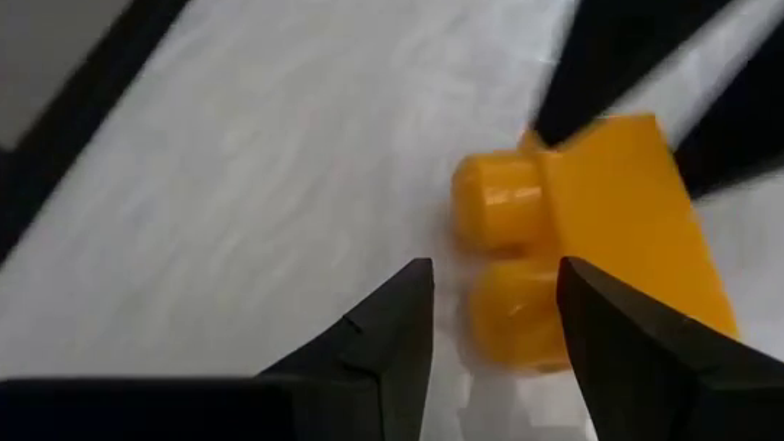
Input: The distance from the gripper fingertips to the yellow block at (x=586, y=198) is what? (Unit: cm)
Output: 3.0 cm
